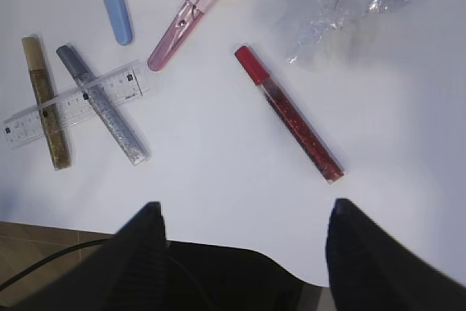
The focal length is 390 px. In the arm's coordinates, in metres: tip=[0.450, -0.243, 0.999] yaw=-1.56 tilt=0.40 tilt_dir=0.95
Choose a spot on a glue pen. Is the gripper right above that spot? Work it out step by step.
Glue pen: pixel (287, 114)
Where the gripper would land: (323, 111)
Error right in the image ≈ -0.028 m
Error up in the image ≈ -0.002 m
Image right, in the arm's axes = (cos(yaw), sin(yaw)) = (cos(-1.56), sin(-1.56)) = (0.011, -1.000)
Image up, in the arm's axes = (-sin(yaw), cos(yaw)) = (1.000, 0.011)
Move = error right * image right + error up * image up = -0.028 * (0.011, -1.000) + (-0.002) * (1.000, 0.011) = (-0.002, 0.028) m
New position = tip + move = (0.450, -0.243) + (-0.002, 0.028) = (0.448, -0.215) m
Length of the move = sqrt((-0.002)^2 + 0.028^2) = 0.028 m
Lined up (within 0.02 m)? 0.028 >= 0.02, so no
